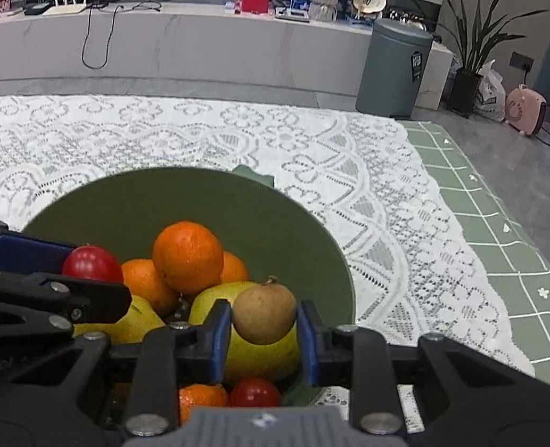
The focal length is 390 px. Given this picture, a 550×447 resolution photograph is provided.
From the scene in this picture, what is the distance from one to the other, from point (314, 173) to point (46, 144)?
1.080ft

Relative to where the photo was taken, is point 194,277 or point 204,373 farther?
point 194,277

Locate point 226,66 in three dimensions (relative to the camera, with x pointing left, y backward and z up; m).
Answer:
(0.211, -1.637, 0.679)

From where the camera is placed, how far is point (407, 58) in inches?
54.69

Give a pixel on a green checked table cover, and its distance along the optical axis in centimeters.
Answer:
(510, 229), 41.1 centimeters

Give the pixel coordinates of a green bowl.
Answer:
(314, 240)

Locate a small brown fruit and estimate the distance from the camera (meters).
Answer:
(264, 314), 0.137 meters

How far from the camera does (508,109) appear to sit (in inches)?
71.95

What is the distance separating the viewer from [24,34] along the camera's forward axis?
1.429 meters

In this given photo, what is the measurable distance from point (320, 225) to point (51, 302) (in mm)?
168

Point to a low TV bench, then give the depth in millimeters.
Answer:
(144,42), 1537 millimeters

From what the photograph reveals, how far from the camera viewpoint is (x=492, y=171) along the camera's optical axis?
142.4cm

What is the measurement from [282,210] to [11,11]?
6.990ft

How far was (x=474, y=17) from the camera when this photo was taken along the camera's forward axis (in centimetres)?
167.0

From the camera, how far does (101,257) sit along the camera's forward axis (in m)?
0.168

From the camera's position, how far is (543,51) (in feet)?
5.899

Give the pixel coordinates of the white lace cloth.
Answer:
(111, 138)

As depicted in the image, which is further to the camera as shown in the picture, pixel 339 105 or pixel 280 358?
pixel 339 105

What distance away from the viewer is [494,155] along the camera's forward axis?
5.048 feet

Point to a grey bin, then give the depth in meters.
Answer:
(396,66), 1.420 meters

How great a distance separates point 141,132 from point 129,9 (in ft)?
4.542

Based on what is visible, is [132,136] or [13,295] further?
[132,136]

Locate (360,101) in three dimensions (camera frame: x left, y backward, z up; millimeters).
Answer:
(-366, -1621, 516)
